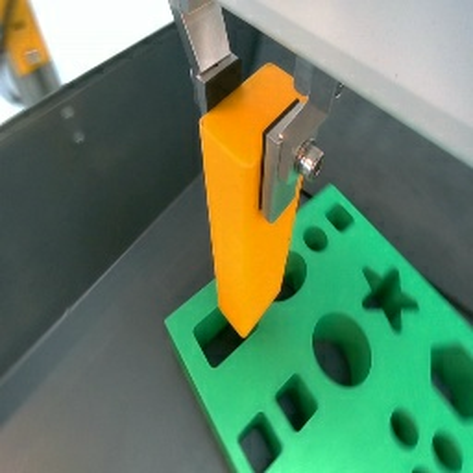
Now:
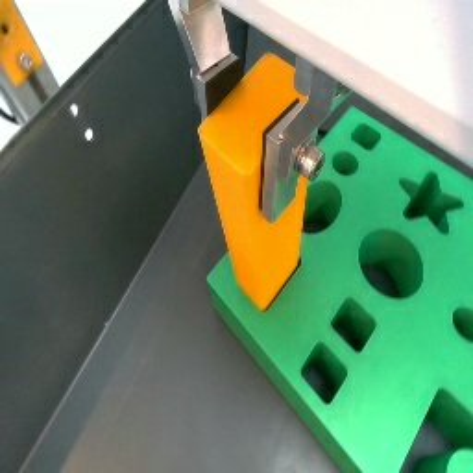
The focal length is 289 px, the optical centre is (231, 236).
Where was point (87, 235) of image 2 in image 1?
[60, 228]
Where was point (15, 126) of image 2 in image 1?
[17, 108]
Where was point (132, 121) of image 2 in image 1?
[123, 135]
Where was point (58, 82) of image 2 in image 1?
[61, 82]
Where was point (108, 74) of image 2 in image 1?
[106, 88]
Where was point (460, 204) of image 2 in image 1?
[416, 307]
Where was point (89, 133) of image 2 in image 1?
[79, 136]
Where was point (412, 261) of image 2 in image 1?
[361, 350]
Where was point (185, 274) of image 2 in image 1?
[149, 292]
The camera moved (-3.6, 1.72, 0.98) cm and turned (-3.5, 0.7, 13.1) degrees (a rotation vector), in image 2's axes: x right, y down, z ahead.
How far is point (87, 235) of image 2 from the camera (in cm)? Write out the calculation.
Match in image 1: (60, 228)
Lens distortion: small
With the camera's turn undone = (60, 228) rotated by (3.5, -0.7, -13.1) degrees = (56, 250)
Disparity in x = 56 − 87 = -31 px
Pixels from centre = 56 − 231 = -175 px
Depth = (focal length × move right − pixels from centre × move ahead) ÷ disparity = (289 × (-3.6) − (-175) × 0.98) ÷ (-31) = (-1040.4 − (-171.5)) ÷ (-31) = -868.9 ÷ (-31) = 28.0 cm
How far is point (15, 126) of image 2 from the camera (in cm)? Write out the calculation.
Match in image 1: (17, 108)
Lens distortion: small, but non-square pixels can throw off triangulation
Estimated depth ≈ 28.6 cm
